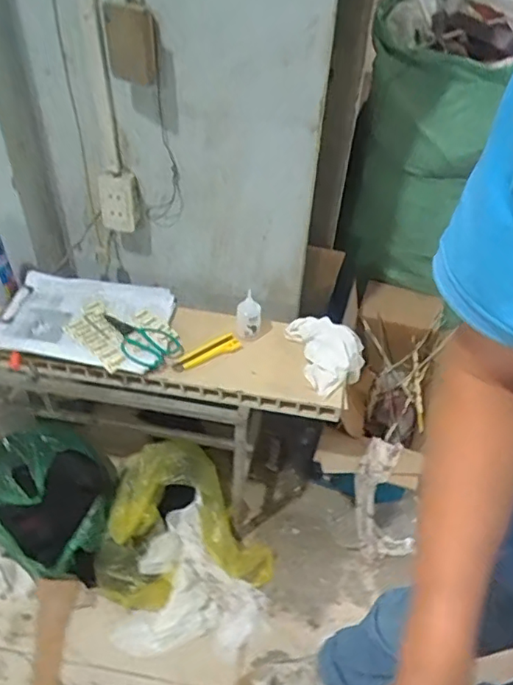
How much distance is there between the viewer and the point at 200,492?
127.7 centimetres

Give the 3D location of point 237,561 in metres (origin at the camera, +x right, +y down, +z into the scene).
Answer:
(-0.042, 0.486, 1.220)

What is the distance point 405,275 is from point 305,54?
2.151ft

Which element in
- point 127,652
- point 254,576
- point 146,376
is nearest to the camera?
point 146,376

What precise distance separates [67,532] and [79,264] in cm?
58.2

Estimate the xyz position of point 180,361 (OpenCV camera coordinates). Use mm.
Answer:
(-142, 36, 1056)

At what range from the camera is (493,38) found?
1.521 m

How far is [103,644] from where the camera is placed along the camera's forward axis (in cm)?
114.7

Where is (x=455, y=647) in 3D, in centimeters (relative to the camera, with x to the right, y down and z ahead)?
(13.1, 20.1, 35.7)

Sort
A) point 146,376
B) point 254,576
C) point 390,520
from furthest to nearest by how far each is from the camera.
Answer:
point 390,520
point 254,576
point 146,376

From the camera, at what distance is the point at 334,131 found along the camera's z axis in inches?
47.76

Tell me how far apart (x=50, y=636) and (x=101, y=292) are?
2.456ft

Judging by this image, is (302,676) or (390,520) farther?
(390,520)

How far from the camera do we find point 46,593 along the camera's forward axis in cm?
125.4

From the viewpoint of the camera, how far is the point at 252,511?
140.8cm

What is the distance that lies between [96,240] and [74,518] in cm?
60.3

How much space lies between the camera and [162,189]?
3.854ft

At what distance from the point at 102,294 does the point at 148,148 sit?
30.3 cm

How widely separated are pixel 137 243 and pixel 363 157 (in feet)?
2.242

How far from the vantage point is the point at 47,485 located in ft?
4.052

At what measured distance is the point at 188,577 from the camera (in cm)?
122.2

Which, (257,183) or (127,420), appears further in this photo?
(127,420)
